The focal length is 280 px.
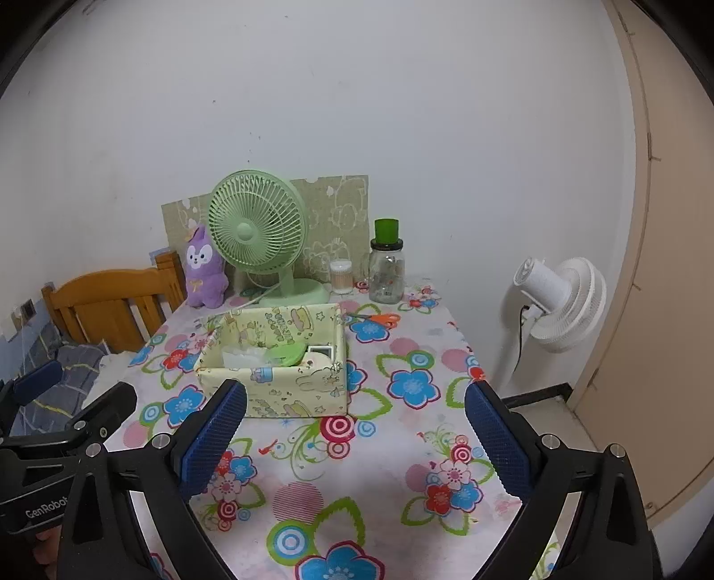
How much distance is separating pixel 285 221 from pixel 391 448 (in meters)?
0.398

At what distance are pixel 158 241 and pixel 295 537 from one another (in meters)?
0.835

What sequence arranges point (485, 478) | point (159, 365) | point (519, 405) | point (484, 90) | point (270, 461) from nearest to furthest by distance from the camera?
point (485, 478) < point (270, 461) < point (159, 365) < point (484, 90) < point (519, 405)

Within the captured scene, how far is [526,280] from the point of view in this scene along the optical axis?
1.992 feet

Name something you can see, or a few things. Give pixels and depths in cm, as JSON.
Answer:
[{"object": "pale yellow cartoon-print box", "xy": [276, 388], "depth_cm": 32.0}, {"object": "white floor fan", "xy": [558, 304], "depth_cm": 59.5}]

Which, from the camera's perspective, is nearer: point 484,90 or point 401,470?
point 401,470

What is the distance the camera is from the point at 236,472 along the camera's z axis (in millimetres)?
275

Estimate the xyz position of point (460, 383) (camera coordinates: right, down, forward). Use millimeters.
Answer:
(165, 122, 397)

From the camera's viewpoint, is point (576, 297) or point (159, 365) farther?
point (576, 297)

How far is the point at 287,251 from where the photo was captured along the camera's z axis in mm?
505

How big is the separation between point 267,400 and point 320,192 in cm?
51.7

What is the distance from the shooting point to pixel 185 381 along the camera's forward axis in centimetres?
41.8

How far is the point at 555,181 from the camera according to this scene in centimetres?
62.2

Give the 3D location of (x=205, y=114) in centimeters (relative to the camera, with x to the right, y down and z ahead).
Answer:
(-39.1, -50.0, 51.0)

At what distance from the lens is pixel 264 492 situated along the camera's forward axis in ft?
0.833

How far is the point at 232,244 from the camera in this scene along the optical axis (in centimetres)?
48.5

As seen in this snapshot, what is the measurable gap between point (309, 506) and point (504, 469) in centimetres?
26.0

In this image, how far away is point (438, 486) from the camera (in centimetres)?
25.4
